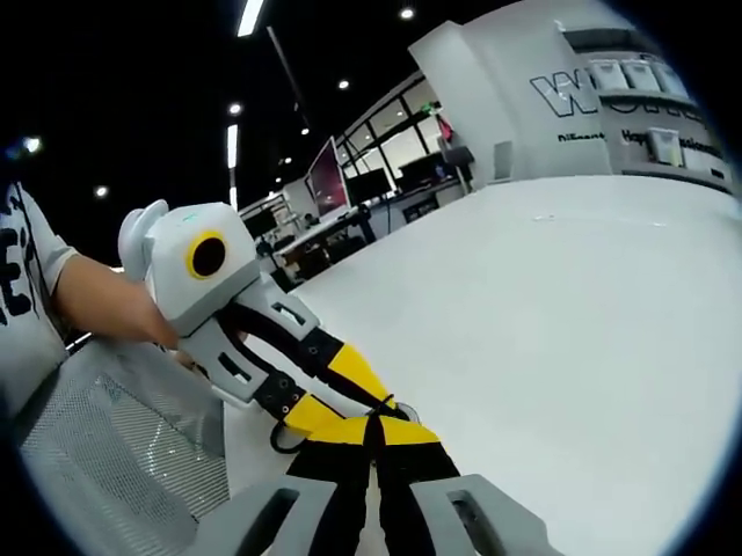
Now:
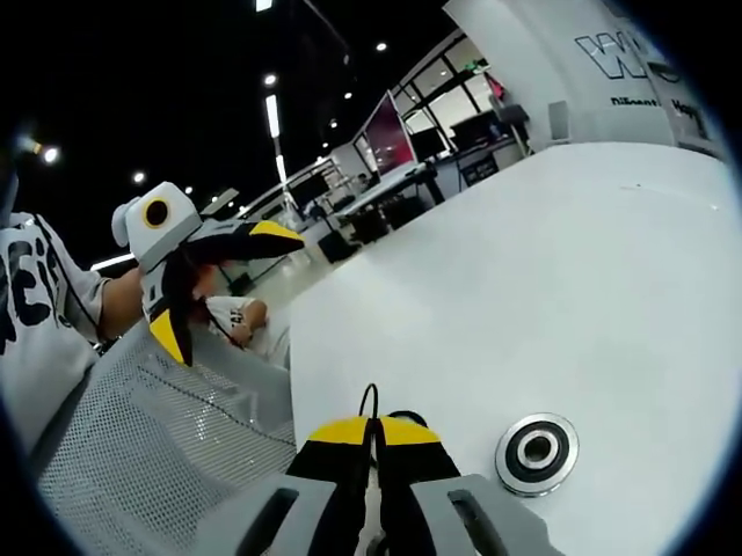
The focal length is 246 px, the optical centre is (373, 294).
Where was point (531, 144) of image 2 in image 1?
[474, 184]
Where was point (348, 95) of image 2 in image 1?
[305, 131]
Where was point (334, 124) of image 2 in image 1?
[288, 159]
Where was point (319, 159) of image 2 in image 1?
[271, 194]
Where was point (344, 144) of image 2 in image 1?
[296, 180]
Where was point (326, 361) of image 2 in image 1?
hidden
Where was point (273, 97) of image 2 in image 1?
[234, 127]
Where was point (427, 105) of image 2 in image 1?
[379, 146]
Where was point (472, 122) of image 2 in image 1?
[419, 163]
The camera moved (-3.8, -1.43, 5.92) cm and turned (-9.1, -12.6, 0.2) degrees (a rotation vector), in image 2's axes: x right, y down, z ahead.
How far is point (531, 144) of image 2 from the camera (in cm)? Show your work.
In image 1: (474, 184)
Lens distortion: too large to triangulate
Estimated depth ≈ 157.9 cm
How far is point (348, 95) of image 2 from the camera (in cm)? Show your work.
In image 1: (305, 131)
Lens distortion: too large to triangulate
Estimated depth ≈ 280.0 cm
